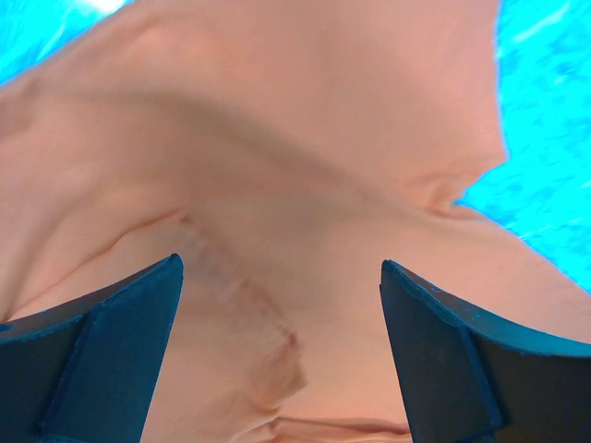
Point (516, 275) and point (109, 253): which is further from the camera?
point (516, 275)
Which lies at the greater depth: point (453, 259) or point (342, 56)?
point (453, 259)
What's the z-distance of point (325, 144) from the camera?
21.0 cm
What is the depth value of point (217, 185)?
19.6 cm
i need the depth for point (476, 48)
22.2 cm
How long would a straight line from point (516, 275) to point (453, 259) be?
8.1 cm
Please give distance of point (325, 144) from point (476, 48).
11.5 cm
